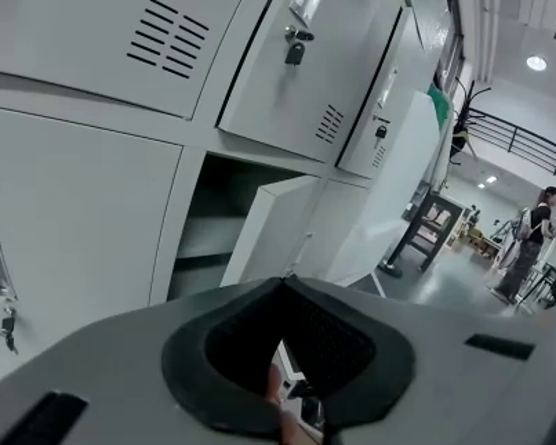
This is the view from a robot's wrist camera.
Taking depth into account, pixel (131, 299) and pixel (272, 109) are fourteen inches apart.
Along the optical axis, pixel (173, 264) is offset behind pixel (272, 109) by three inches.
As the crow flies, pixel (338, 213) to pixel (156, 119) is twenty inches.
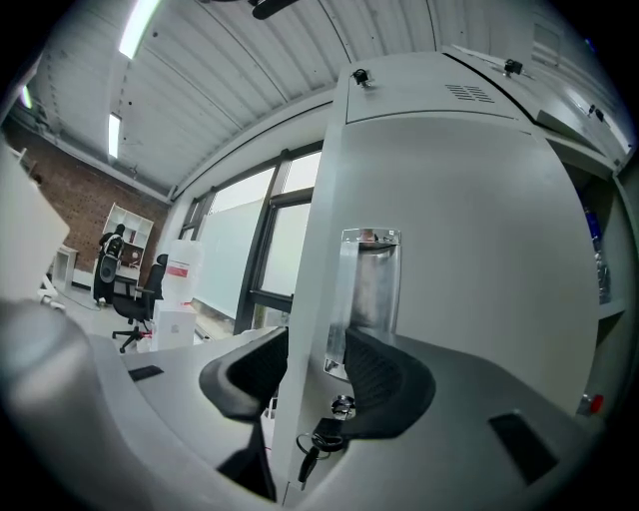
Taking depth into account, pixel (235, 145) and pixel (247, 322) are eighty inches apart.
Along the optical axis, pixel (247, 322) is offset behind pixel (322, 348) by thirty-eight inches.
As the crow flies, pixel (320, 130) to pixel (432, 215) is sixty-four inches.
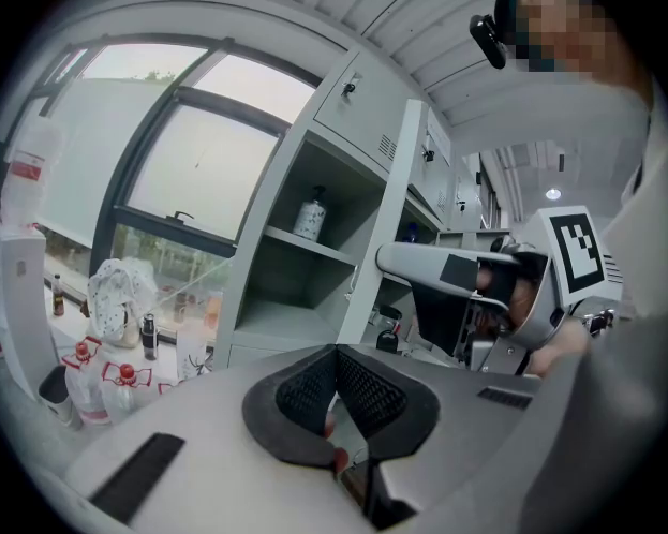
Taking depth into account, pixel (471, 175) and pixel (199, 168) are sixty inches apart.
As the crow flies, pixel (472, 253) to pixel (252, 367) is six inches.
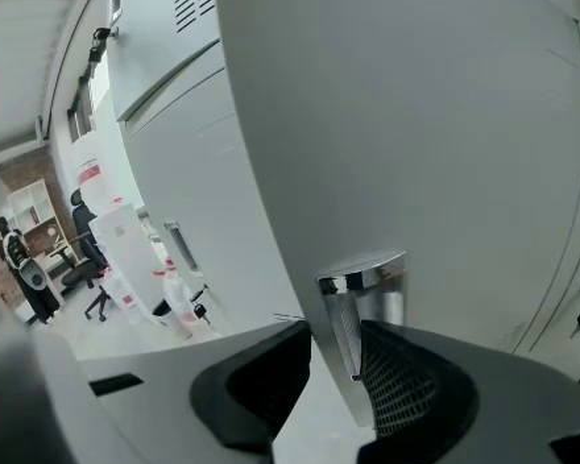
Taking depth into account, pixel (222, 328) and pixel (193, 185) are thirteen inches apart.
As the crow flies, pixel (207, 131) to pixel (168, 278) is forty inches.
